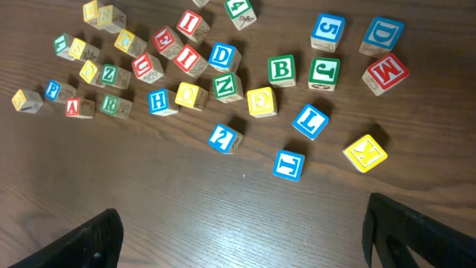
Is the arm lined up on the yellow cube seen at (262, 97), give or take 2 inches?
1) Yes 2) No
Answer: 1) Yes
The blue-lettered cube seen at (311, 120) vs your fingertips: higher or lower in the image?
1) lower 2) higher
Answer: 2) higher
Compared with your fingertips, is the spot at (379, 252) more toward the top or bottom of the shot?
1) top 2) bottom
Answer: 2) bottom
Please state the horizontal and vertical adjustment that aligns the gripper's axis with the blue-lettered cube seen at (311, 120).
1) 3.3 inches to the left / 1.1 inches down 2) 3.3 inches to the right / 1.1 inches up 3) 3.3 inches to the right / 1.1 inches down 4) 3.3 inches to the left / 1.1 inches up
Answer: 3) 3.3 inches to the right / 1.1 inches down
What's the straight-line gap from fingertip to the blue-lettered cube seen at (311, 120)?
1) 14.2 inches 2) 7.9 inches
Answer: 2) 7.9 inches
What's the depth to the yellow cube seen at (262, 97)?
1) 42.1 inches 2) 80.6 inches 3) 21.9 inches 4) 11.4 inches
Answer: 4) 11.4 inches
